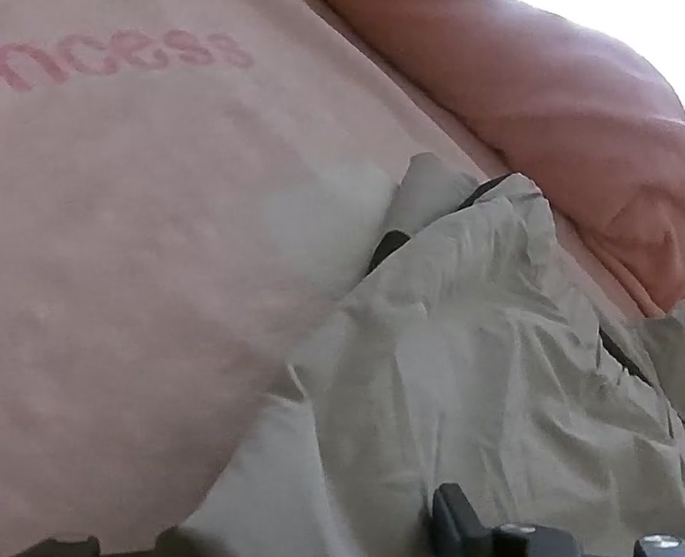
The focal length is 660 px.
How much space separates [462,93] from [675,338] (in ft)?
0.894

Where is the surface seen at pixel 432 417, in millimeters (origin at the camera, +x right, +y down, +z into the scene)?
(24, 37, 172)

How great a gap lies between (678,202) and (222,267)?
1.841ft

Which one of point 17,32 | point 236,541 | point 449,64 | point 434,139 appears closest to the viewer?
point 236,541

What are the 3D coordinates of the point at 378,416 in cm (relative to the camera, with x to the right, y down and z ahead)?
(0.8, 3.2, 15.3)

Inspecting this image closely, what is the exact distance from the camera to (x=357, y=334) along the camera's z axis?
17.0 cm

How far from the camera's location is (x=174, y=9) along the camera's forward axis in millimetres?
281

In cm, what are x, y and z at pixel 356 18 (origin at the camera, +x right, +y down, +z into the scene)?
(0.9, -21.7, 51.7)

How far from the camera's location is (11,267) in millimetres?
141

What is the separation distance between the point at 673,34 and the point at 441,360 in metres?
3.018

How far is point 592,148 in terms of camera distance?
0.558m

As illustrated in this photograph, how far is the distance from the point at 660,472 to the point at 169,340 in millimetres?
186

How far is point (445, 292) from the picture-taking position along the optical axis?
0.700 ft

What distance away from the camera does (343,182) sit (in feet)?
0.932

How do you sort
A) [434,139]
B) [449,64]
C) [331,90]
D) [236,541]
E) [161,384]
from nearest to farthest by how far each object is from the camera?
[236,541] < [161,384] < [331,90] < [434,139] < [449,64]

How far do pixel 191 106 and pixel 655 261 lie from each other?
1.736 ft

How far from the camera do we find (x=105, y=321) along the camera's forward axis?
152 millimetres

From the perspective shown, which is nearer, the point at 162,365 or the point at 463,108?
the point at 162,365

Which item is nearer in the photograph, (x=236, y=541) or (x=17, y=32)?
(x=236, y=541)

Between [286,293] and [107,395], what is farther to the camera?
[286,293]

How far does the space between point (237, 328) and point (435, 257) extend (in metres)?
0.070

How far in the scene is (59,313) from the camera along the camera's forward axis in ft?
0.472

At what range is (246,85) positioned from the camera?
0.914 feet
